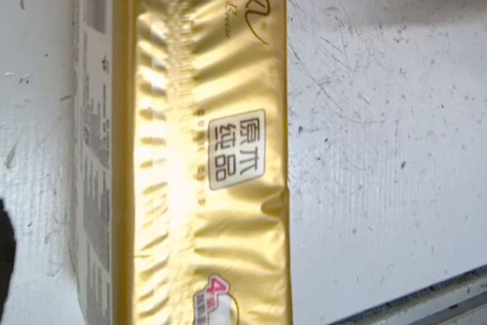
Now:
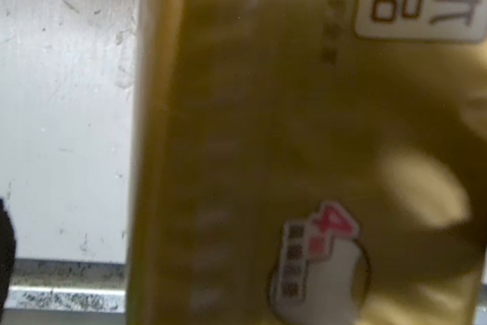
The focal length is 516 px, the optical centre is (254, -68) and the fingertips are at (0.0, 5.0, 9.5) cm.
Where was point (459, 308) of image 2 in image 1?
[283, 312]
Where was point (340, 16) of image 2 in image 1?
[203, 183]
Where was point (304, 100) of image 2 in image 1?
[195, 227]
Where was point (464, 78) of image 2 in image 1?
[258, 194]
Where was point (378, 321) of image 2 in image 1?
out of view
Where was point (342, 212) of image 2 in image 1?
[220, 280]
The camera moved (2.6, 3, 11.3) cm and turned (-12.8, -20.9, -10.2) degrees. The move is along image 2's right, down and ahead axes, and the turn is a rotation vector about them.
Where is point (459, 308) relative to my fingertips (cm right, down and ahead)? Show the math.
Same point in image 1: (283, 312)
Lens distortion: small, but non-square pixels can throw off triangulation
Depth by eye ≈ 9.7 cm
Right of the camera ≈ 3.8 cm
Down from the camera ≈ 6.6 cm
From the fingertips = (right, down, depth) - fingertips = (3.8, 6.6, 9.7) - (0.0, 5.0, 9.5) = (3.8, 1.6, 0.2) cm
Between the fingers? maybe
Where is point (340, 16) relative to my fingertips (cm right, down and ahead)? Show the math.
Same point in image 1: (203, 183)
Lens distortion: small, but non-square pixels can throw off triangulation
Depth by eye ≈ 8.0 cm
Right of the camera = (x - centre x) · depth / focal length = (340 - 254) · 8.0 / 516 = 1.3 cm
Down from the camera = (y - centre y) · depth / focal length = (16 - (-68)) · 8.0 / 516 = 1.3 cm
From the fingertips = (right, down, depth) - fingertips = (1.3, 1.3, 8.0) - (0.0, 5.0, 9.5) = (1.3, -3.7, -1.5) cm
Between the fingers? no
